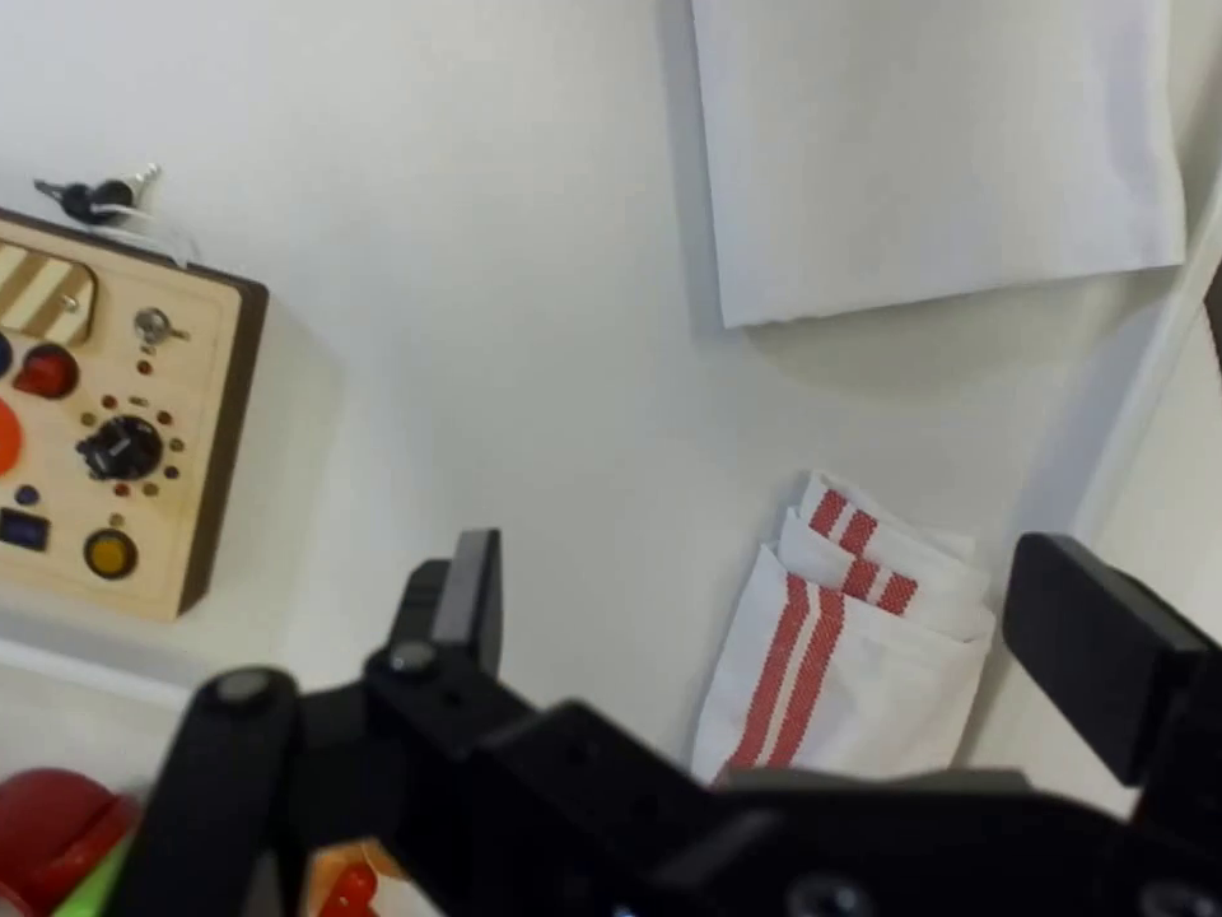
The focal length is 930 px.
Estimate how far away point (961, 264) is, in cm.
37.5
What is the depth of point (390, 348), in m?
0.399
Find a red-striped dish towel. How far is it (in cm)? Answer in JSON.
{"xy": [854, 651], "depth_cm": 38.2}
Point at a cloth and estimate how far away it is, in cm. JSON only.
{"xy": [938, 131], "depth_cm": 36.5}
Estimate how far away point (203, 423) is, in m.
0.383
